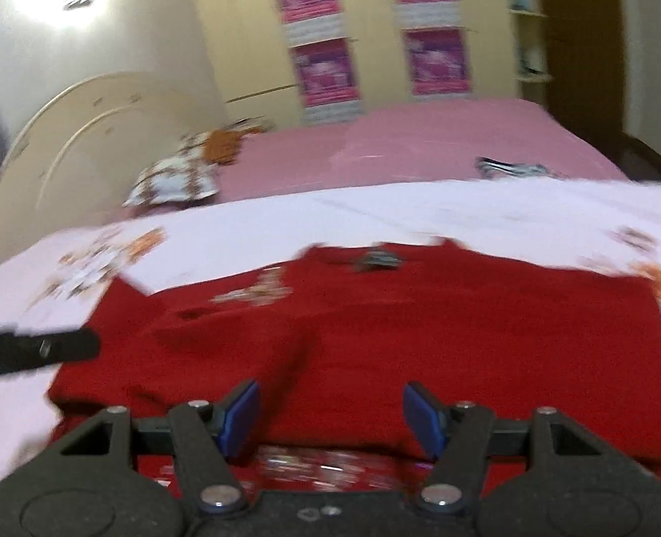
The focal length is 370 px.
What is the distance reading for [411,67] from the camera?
2.156 metres

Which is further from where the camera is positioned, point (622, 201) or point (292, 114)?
point (292, 114)

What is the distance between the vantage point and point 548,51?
2165 mm

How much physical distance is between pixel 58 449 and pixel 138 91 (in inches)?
80.47

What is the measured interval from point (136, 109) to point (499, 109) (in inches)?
69.81

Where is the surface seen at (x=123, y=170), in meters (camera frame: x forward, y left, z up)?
(1.509, 0.961, 0.474)

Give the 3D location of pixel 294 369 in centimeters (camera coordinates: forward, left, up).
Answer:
(22.1, 2.2, -6.1)

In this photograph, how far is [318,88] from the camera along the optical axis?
7.698 feet

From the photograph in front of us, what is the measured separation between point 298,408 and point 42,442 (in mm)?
246

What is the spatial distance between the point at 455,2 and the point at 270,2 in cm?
118.8

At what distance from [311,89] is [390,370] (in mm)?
2515

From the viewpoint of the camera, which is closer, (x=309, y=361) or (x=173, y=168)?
(x=309, y=361)

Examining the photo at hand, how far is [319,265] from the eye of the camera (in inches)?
13.24

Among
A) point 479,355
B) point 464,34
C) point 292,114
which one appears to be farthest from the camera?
point 292,114

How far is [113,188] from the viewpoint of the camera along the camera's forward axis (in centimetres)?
145.3

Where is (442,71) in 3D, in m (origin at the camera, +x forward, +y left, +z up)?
(2.134, -0.729, 1.313)

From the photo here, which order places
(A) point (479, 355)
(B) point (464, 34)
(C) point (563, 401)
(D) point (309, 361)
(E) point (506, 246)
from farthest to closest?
1. (B) point (464, 34)
2. (E) point (506, 246)
3. (D) point (309, 361)
4. (A) point (479, 355)
5. (C) point (563, 401)

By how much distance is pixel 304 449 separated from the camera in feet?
0.626

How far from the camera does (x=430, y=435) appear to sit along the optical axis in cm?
9.0

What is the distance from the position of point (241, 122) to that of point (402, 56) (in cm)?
120.6

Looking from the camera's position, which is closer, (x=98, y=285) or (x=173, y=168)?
(x=98, y=285)

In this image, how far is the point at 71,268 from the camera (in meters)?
0.503

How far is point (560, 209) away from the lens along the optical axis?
1.149 ft
